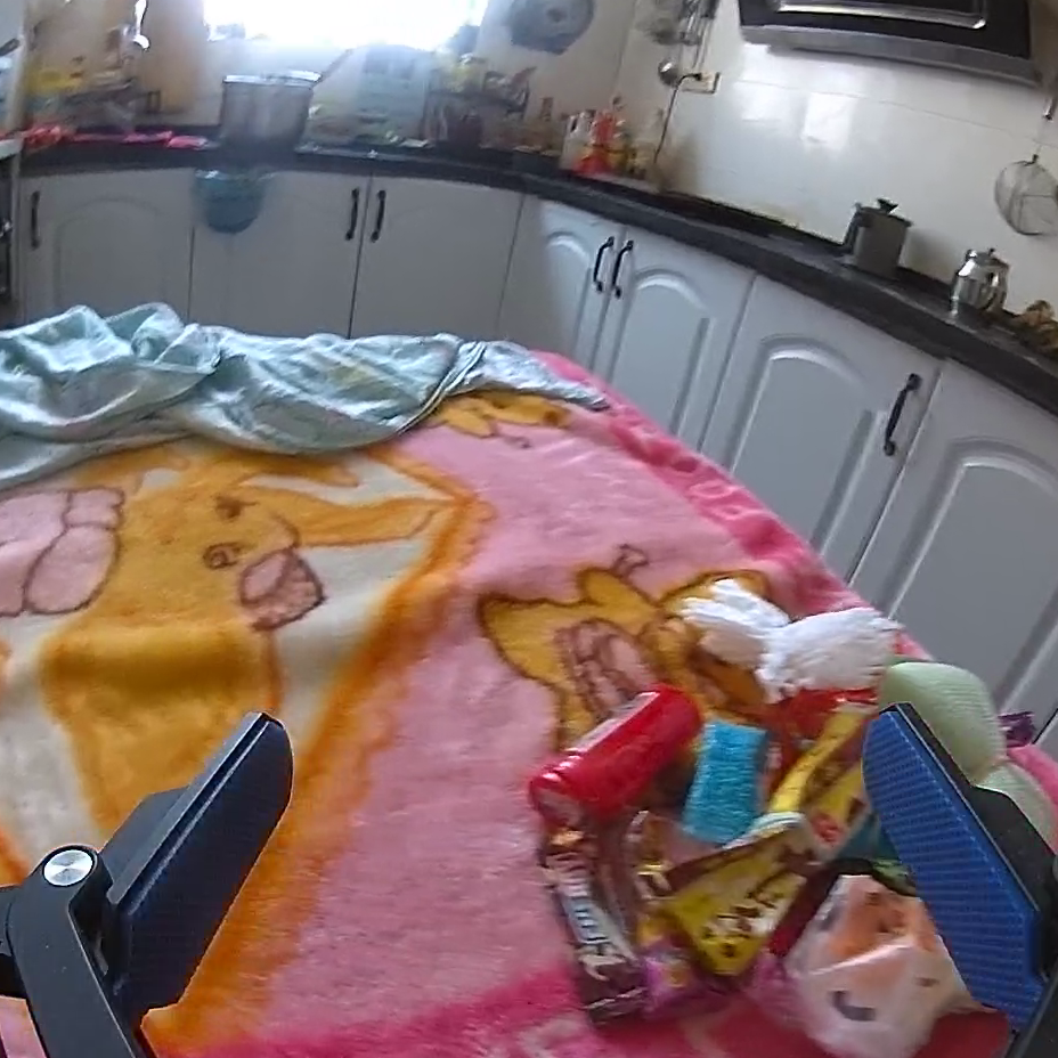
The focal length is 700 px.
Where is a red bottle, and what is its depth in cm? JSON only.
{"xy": [597, 776], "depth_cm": 27.5}
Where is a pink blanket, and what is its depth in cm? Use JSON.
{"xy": [312, 592], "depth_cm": 37.2}
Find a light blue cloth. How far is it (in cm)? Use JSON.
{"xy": [185, 371], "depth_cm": 49.1}
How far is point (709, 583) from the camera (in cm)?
47.2
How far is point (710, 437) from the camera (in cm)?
130.0
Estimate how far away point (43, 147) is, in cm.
102.4
